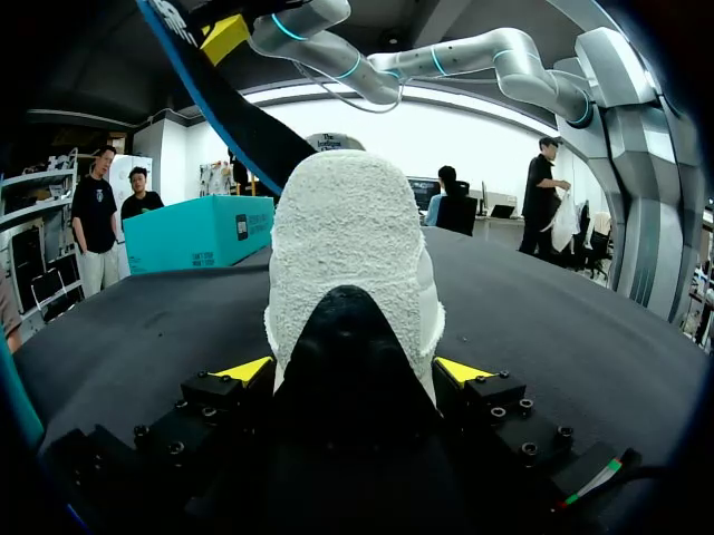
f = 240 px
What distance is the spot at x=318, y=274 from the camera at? Around 7.4 centimetres.
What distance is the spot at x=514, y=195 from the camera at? Around 309.1 centimetres.
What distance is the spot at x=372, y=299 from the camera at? Around 7.1 centimetres.
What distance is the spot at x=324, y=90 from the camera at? Around 237.1 centimetres.
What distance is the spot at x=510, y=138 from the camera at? Around 284.5 centimetres.
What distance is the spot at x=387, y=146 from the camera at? Around 291.2 centimetres.
